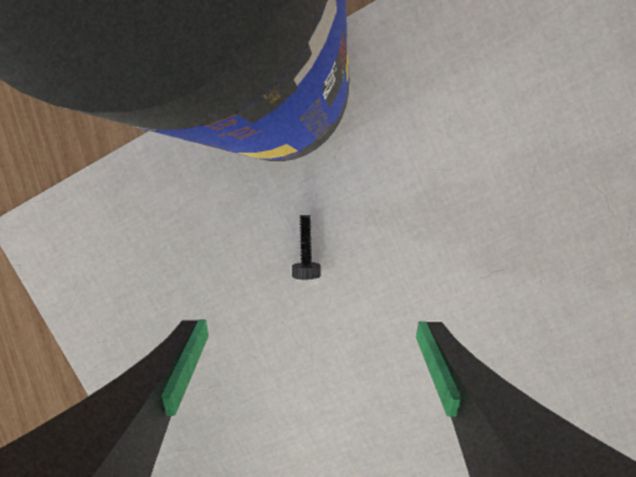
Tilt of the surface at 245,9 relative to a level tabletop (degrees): 57°
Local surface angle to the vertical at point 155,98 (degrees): 32°
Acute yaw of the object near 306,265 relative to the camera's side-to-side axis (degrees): 89°
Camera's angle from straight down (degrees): 11°
